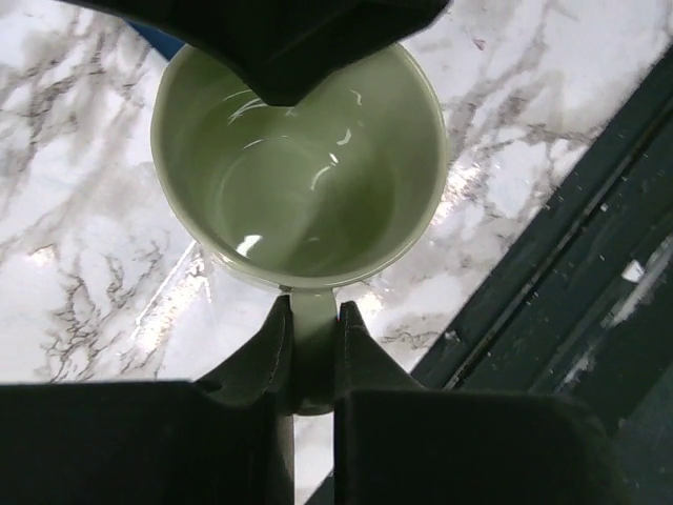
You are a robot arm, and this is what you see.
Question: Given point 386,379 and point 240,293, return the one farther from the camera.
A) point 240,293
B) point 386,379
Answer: A) point 240,293

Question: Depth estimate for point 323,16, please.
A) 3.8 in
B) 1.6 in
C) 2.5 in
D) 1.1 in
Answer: A) 3.8 in

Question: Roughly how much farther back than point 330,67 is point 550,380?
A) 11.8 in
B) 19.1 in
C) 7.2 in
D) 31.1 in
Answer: C) 7.2 in

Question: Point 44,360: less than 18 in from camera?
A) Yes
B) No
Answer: A) Yes

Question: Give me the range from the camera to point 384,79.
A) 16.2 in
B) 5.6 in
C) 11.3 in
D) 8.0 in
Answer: B) 5.6 in

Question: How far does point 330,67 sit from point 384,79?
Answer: 0.9 in

